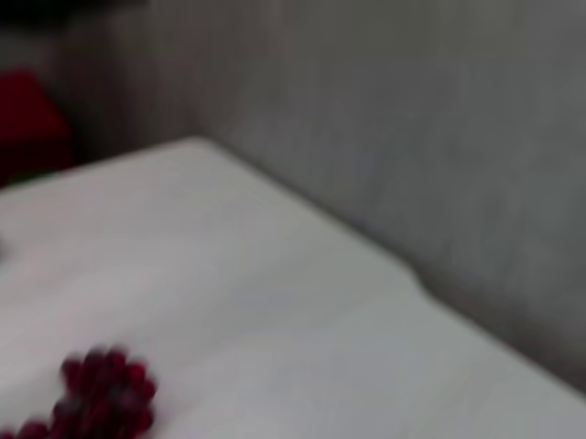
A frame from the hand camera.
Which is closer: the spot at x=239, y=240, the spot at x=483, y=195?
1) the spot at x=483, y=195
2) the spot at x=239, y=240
1
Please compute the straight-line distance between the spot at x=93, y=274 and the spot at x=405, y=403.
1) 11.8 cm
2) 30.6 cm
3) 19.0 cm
2
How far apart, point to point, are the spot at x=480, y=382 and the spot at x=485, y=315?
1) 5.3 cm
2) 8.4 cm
2
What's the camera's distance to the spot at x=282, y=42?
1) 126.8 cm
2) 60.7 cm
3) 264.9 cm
2
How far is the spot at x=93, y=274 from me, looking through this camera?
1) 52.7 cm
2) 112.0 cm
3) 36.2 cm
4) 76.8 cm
1
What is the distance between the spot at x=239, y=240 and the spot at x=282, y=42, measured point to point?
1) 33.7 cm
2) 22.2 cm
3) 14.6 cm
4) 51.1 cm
2
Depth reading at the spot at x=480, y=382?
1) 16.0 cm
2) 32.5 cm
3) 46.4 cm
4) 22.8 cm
3
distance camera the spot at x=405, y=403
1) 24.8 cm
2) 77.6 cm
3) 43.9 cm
3
